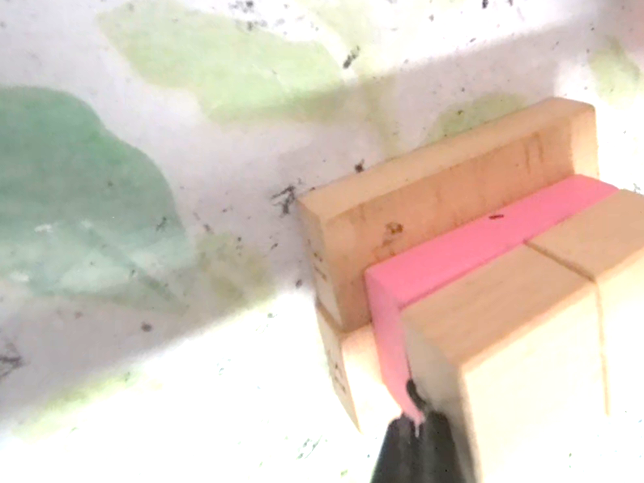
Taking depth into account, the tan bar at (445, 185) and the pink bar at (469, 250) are 1.4 cm apart.
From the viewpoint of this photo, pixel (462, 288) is 9.9 cm away.
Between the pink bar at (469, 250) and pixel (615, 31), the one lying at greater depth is pixel (615, 31).
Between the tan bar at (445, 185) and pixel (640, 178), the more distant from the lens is pixel (640, 178).
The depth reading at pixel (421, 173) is 11.4 cm.
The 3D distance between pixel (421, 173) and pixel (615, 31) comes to 7.7 cm.
